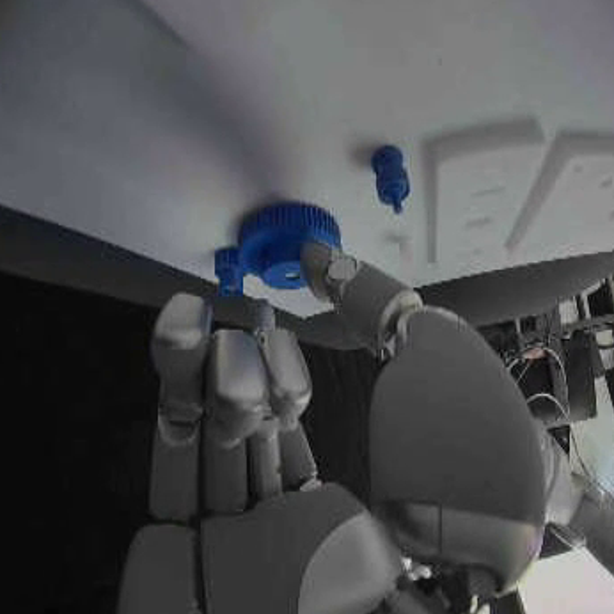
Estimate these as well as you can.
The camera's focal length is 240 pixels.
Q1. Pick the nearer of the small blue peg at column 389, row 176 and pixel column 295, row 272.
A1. small blue peg at column 389, row 176

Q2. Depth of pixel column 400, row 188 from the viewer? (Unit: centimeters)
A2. 8.9

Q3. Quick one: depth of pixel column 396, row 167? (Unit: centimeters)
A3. 8.7

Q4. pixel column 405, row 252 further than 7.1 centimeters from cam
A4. yes

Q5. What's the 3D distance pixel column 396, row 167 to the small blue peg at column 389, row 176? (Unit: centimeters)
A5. 0.4

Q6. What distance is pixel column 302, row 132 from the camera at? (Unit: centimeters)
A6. 8.2

